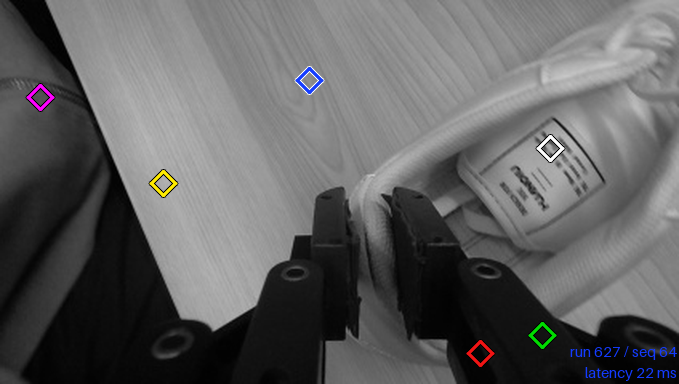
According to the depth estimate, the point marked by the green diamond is 54 millimetres from the camera.
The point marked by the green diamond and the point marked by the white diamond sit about 91 millimetres from each other.
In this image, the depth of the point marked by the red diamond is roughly 64 millimetres.
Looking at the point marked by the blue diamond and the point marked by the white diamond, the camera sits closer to the point marked by the white diamond.
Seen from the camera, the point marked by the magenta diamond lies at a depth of 242 millimetres.
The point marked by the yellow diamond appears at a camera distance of 206 millimetres.
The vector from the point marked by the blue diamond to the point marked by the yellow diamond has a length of 108 millimetres.
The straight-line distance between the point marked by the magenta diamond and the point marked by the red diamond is 310 millimetres.
